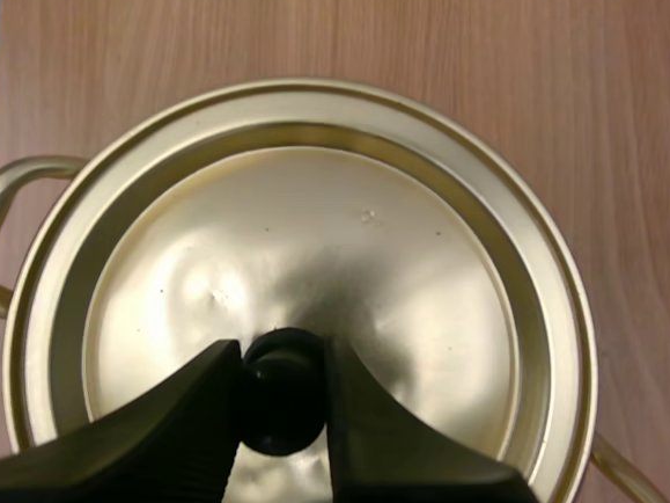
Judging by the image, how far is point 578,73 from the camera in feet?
0.637

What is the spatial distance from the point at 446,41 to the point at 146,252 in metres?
0.153

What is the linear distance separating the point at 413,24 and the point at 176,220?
0.441ft

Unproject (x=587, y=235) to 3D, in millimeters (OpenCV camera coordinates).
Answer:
(109, -7, 194)

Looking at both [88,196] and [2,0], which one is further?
[2,0]

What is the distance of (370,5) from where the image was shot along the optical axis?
0.197 meters

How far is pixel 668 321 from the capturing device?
0.633ft

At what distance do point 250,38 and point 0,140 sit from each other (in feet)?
0.407

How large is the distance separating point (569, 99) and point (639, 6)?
51mm

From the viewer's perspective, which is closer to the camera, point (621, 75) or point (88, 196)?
point (88, 196)

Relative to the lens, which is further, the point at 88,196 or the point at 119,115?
the point at 119,115

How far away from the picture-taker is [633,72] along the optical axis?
0.193 metres

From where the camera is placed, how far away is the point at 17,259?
20.2cm

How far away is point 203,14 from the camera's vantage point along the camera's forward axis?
0.654ft

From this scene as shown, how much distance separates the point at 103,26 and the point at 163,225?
0.390 feet

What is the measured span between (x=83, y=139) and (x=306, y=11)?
0.380ft

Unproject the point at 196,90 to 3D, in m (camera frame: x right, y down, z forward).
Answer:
(-0.062, -0.072, 0.199)

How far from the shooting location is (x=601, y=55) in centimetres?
19.4

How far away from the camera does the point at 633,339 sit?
0.193 m

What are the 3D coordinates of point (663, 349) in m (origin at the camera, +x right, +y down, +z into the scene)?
(0.141, 0.042, 0.193)

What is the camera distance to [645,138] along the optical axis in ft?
0.634
